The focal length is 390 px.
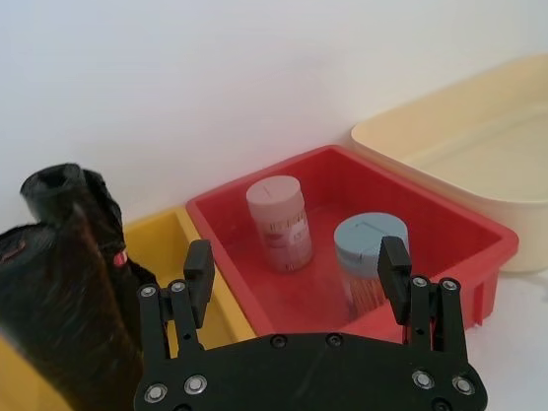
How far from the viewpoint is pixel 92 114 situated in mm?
333

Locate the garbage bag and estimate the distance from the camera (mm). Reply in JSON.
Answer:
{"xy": [54, 325], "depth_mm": 191}

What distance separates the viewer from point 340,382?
102 mm

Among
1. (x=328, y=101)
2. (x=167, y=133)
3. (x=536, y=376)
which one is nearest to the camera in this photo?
(x=536, y=376)

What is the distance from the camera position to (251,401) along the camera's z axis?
9.9cm

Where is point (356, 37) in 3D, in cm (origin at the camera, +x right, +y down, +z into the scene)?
(9.4, -19.0, 44.2)

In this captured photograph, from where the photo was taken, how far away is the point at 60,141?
0.327 meters

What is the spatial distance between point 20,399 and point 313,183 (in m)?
0.339

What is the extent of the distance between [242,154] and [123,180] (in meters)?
0.122

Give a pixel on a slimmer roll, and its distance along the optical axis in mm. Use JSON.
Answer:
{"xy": [84, 191], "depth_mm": 289}

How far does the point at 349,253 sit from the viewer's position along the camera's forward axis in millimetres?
260

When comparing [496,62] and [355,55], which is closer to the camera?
[355,55]

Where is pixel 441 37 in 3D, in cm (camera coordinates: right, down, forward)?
(21.9, -21.9, 50.6)

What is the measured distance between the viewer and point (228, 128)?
397mm

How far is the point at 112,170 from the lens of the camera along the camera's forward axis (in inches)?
13.93

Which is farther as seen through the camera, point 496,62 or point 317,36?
point 496,62

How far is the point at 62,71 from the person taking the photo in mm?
314

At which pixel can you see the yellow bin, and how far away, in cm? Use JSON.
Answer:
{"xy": [170, 235], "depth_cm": 39.8}

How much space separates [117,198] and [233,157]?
120mm

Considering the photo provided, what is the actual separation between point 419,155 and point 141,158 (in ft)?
1.189
